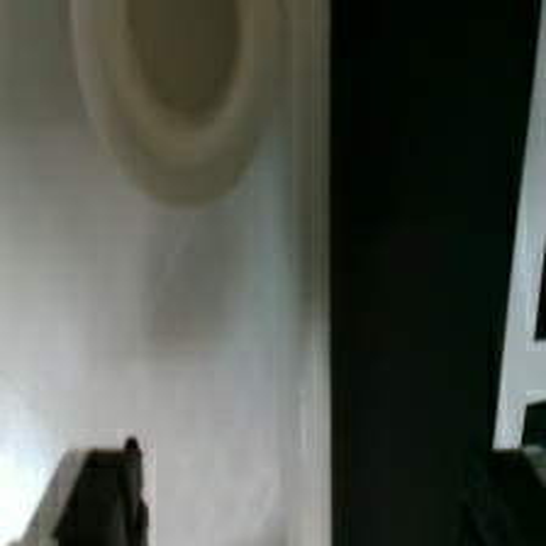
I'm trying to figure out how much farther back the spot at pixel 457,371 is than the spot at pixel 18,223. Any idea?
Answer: 3.3 cm
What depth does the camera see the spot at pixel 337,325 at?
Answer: 11.0 cm
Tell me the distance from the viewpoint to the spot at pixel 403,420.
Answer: 12.1 cm
